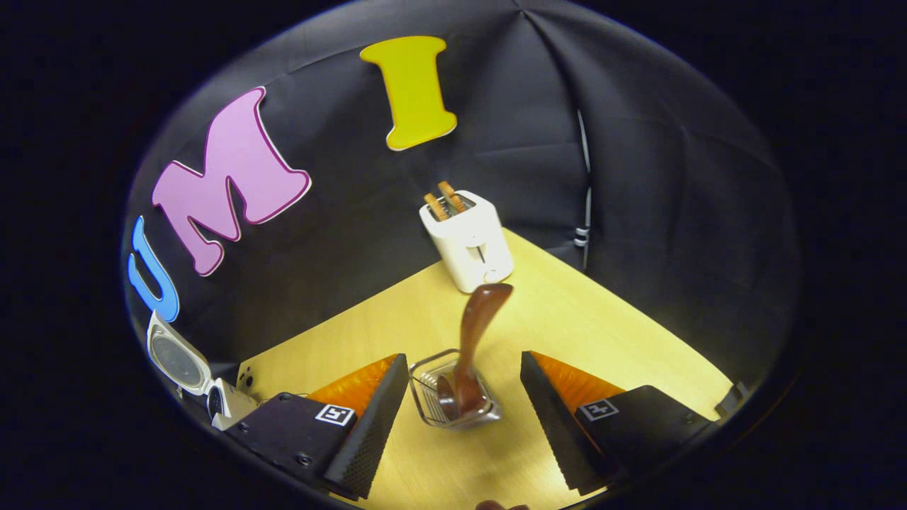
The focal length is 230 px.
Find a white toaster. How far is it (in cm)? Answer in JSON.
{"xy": [471, 241], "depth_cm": 36.7}
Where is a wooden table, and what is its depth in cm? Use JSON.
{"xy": [602, 333], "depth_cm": 27.1}
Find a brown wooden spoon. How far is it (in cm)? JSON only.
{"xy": [476, 326], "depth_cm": 16.4}
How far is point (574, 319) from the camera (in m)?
0.31
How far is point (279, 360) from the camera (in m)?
0.44
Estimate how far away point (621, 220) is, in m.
0.44
